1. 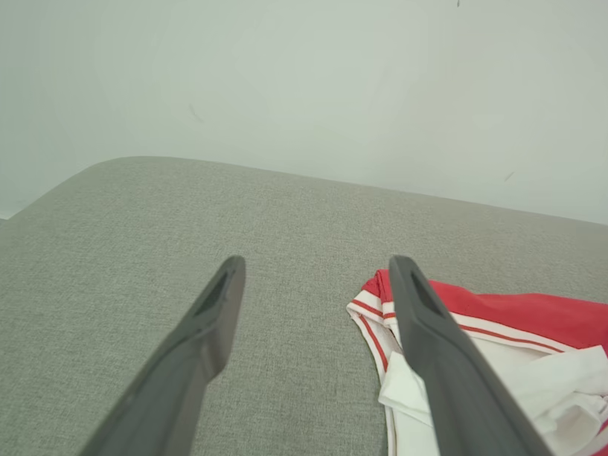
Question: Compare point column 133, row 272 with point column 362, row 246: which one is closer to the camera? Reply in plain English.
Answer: Depth-wise, of point column 133, row 272 and point column 362, row 246, the nearer is point column 133, row 272.

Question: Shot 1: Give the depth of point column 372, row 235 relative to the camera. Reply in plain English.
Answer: Relative to the camera, point column 372, row 235 sits at a depth of 357 millimetres.

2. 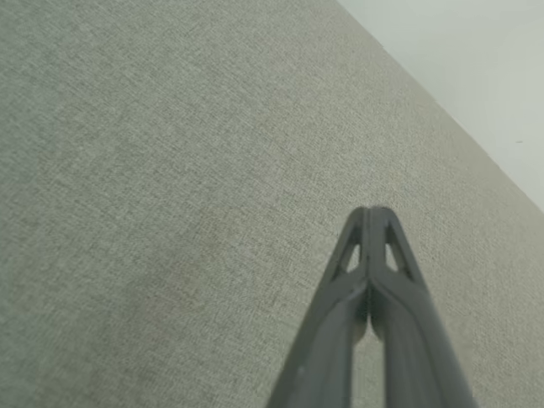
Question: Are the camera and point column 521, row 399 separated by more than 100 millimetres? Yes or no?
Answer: yes

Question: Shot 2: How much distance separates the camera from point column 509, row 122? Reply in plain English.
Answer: The z-distance from the camera to point column 509, row 122 is 566 millimetres.

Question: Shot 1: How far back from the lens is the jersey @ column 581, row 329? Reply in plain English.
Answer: The depth of the jersey @ column 581, row 329 is 254 millimetres.

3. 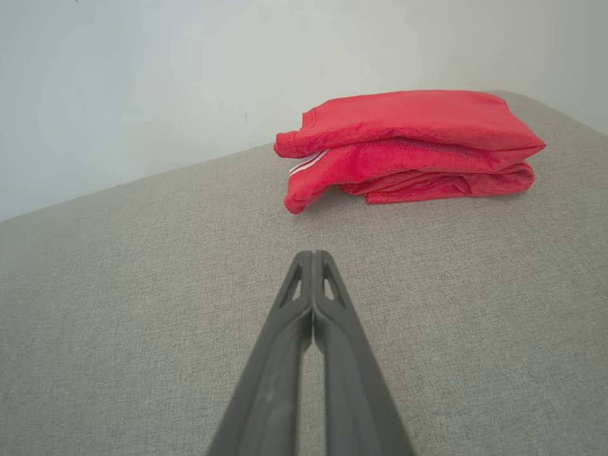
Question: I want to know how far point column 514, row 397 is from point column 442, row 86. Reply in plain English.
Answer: Measured in 3D, the distance from point column 514, row 397 to point column 442, row 86 is 562 millimetres.

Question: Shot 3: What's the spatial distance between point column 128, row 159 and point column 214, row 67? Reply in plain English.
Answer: distance from point column 128, row 159 to point column 214, row 67 is roughly 255 millimetres

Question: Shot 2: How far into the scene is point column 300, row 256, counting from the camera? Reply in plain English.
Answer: Point column 300, row 256 sits 200 millimetres from the camera.

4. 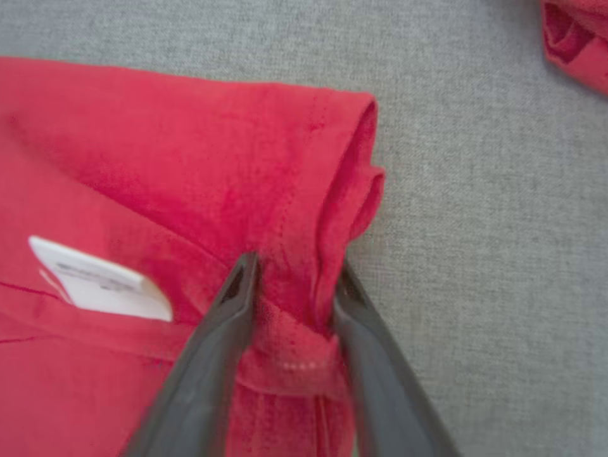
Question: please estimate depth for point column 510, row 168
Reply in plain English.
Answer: Point column 510, row 168 lies at roughly 104 millimetres from the camera.

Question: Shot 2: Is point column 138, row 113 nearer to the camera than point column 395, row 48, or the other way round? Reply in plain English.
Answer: Comparing how far point column 395, row 48 and point column 138, row 113 are from the camera, the nearer is point column 138, row 113.

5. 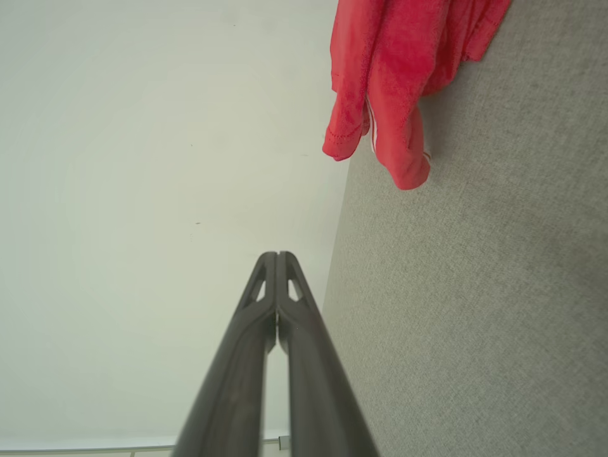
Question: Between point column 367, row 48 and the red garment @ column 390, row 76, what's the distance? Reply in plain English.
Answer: In the real scene, point column 367, row 48 and the red garment @ column 390, row 76 are separated by 19 millimetres, point to point.

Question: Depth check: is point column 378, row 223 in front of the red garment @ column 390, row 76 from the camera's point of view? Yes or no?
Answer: no

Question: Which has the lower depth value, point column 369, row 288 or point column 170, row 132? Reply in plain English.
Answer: From the camera's viewpoint, the closer of point column 369, row 288 and point column 170, row 132 is point column 369, row 288.

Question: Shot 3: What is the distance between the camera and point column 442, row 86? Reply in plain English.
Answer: Point column 442, row 86 sits 565 millimetres from the camera.

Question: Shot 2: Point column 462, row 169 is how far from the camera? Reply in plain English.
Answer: The camera's distance to point column 462, row 169 comes out to 345 millimetres.

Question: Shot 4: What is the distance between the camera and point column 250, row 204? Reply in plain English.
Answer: As far as I can tell, point column 250, row 204 is 99 millimetres from the camera.

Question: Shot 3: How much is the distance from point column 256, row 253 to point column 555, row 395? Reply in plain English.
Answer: Straight-line distance, point column 256, row 253 to point column 555, row 395: 218 millimetres.

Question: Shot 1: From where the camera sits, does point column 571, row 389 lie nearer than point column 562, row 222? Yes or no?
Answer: yes

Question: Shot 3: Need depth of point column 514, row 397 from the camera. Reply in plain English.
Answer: Relative to the camera, point column 514, row 397 sits at a depth of 157 millimetres.

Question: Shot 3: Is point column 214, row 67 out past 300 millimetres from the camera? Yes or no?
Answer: yes

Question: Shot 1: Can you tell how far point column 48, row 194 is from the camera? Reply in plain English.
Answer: From the lens, point column 48, row 194 is about 408 millimetres away.

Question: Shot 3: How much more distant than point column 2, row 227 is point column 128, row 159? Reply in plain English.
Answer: The difference in camera distance, point column 128, row 159 minus point column 2, row 227, is 149 millimetres.

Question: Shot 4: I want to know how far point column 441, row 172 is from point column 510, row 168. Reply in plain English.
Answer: Point column 510, row 168 lies at a distance from point column 441, row 172 of about 24 millimetres.

